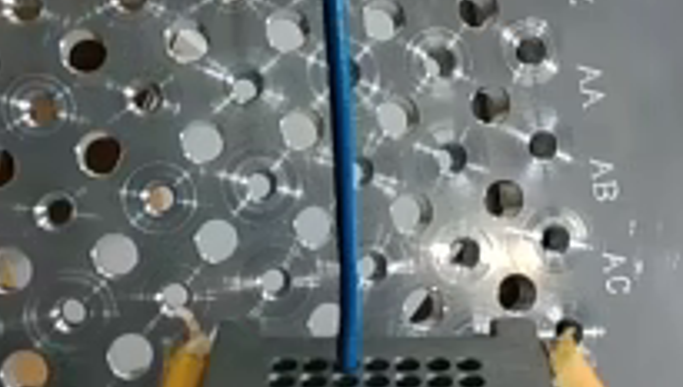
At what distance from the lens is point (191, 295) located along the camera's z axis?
0.199m

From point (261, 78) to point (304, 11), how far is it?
0.053 ft

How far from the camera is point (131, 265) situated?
19.8 cm

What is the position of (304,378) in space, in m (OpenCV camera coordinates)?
(-0.004, 0.021, 0.114)

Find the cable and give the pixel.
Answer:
(334,58)

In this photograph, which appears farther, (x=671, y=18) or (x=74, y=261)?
(x=671, y=18)

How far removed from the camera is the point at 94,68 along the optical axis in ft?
0.654

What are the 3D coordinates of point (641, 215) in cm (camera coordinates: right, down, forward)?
(6.4, 0.5, 21.4)

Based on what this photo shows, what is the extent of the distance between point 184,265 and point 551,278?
0.251 ft

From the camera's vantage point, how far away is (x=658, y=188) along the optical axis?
21.5 cm

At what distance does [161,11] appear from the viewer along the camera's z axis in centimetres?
20.0

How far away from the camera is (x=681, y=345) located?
21.4 cm

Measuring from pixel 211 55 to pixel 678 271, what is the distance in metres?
0.109

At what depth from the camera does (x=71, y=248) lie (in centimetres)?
19.6

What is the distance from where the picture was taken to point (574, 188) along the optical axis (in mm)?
212

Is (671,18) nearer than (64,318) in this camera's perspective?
No

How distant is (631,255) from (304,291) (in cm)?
7.1
